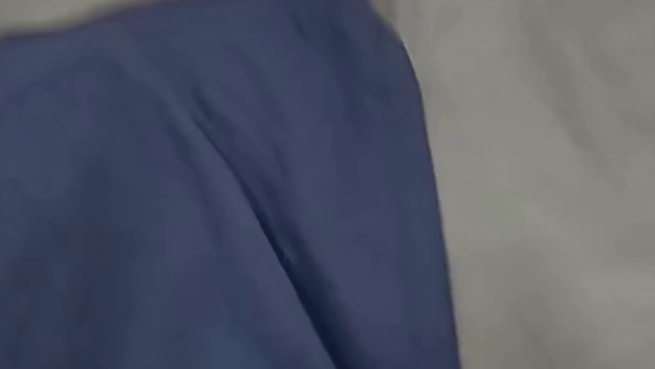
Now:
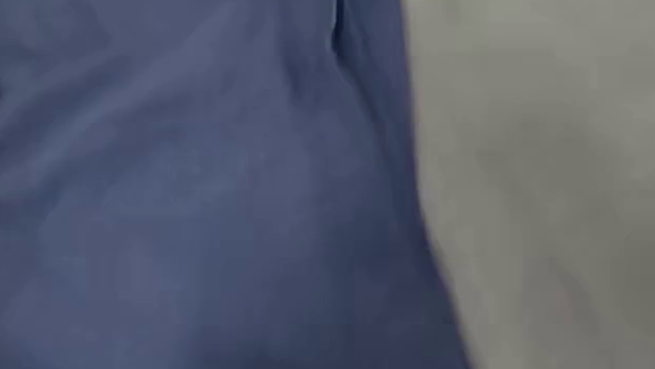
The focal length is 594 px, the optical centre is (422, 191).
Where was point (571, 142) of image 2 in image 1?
[566, 315]
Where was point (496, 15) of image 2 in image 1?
[518, 227]
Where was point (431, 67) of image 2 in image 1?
[473, 262]
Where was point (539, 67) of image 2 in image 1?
[546, 264]
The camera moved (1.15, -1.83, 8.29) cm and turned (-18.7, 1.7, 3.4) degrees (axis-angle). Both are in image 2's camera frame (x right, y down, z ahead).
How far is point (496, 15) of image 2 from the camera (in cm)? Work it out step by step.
Match in image 1: (518, 227)
Lens distortion: small
With the camera's turn undone = (518, 227) rotated by (18.7, -1.7, -3.4) degrees = (499, 24)
Disparity in y = 24 - 15 = 9 px, too small to triangulate
Depth ≈ 18.9 cm
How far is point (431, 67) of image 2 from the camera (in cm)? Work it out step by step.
Match in image 1: (473, 262)
Lens distortion: small
With the camera's turn undone = (473, 262) rotated by (18.7, -1.7, -3.4) degrees = (454, 63)
Disparity in x = 454 - 431 = 23 px
Pixels from centre = 454 - 422 = 32 px
Depth = (focal length × move right - pixels from centre × move ahead) / disparity = (594 × 1.15 - 32 × 8.29) / 23 = (683.1 - 265.28) / 23 = 417.82 / 23 = 18.2 cm
